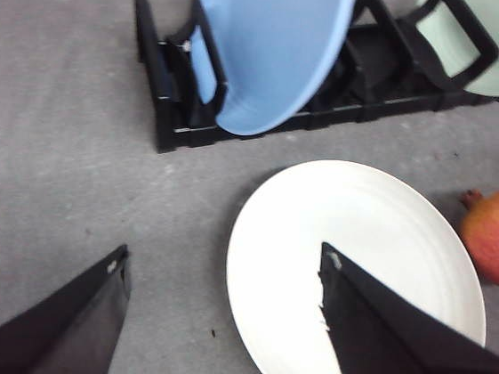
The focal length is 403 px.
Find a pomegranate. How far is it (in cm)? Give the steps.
Pixel: (483, 233)
Opposite edges: (479, 191), (479, 273)
Apparent span = 273 − 191 = 82 px
True span ≈ 7.0 cm
Distance = focal length × true span ÷ apparent span = 403 × 7.0 ÷ 82 = 34.4 cm
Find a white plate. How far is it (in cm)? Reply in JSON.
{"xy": [356, 249], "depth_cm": 34.9}
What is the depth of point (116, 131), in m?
0.372
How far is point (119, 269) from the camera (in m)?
0.108
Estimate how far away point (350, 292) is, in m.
0.098
